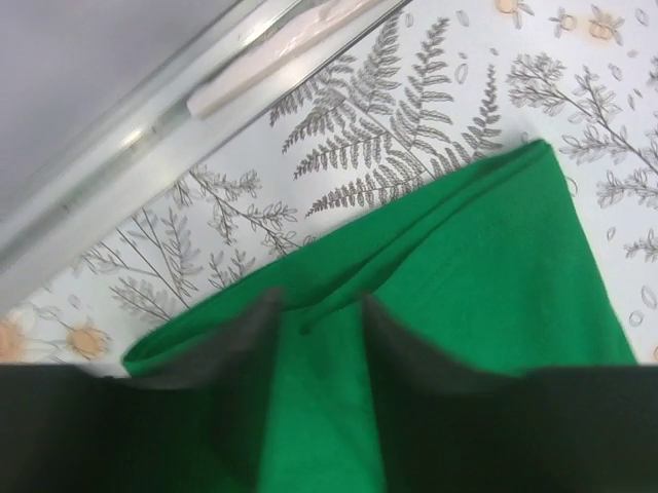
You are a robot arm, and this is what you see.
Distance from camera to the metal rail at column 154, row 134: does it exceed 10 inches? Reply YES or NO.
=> NO
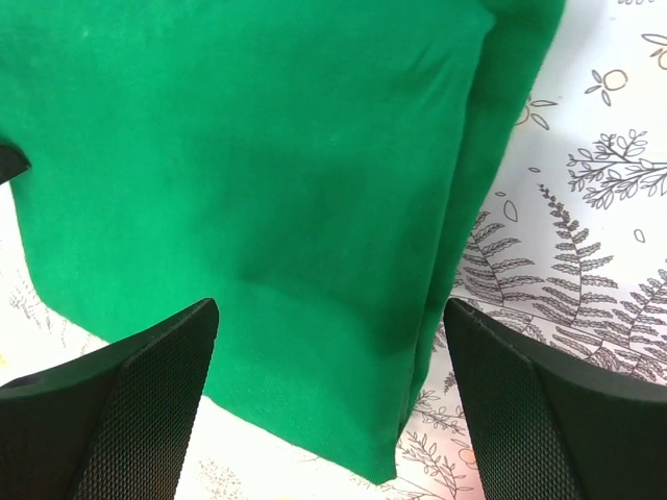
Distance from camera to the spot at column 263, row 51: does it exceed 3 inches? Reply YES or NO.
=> YES
